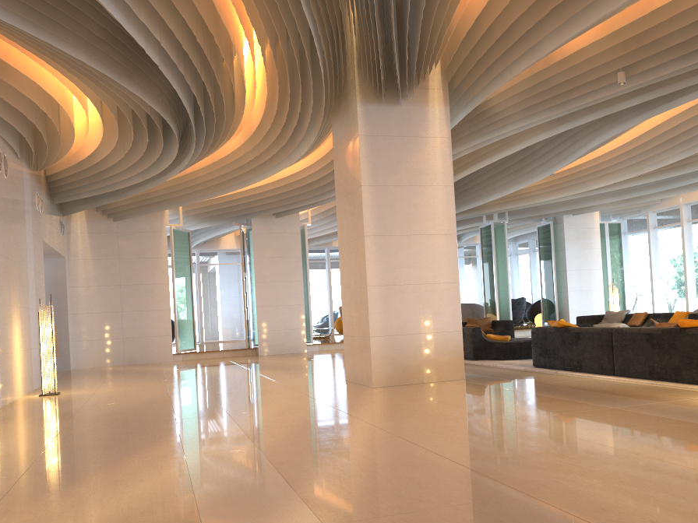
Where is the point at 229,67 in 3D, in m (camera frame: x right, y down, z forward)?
(-1.40, -2.27, 8.32)

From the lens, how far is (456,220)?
20.2m

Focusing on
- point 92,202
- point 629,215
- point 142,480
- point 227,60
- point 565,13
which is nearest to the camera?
point 142,480

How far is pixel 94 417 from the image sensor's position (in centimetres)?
717

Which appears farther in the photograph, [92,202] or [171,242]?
[171,242]

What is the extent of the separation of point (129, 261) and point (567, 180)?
1074cm

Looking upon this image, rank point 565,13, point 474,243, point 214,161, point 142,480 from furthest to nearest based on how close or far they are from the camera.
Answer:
point 474,243
point 214,161
point 565,13
point 142,480

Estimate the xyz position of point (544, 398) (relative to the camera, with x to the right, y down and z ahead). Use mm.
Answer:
(1881, 1319, 6497)

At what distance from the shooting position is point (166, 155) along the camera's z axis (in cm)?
1159

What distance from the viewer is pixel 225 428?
19.3 ft

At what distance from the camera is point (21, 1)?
609 centimetres

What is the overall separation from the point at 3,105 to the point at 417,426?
7.08 metres

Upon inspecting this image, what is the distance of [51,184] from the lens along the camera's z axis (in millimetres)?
14028

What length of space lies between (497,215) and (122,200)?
10385mm

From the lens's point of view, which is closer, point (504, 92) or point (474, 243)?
point (504, 92)

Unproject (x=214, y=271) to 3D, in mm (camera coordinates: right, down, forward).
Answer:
(-4816, 364, 25086)

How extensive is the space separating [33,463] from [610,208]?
17630 mm

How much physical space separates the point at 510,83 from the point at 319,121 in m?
2.68

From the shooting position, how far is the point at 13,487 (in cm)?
411

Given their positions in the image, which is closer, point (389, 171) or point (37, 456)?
point (37, 456)

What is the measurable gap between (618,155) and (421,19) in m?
8.89

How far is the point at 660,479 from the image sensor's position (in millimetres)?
3326

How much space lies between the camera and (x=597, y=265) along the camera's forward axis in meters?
20.6
